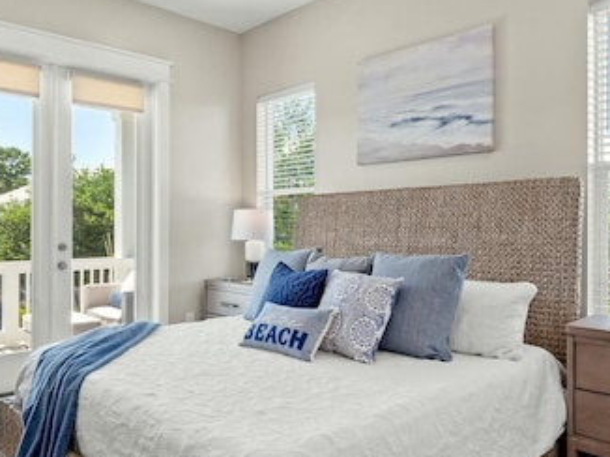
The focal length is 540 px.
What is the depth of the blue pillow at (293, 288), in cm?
279.5
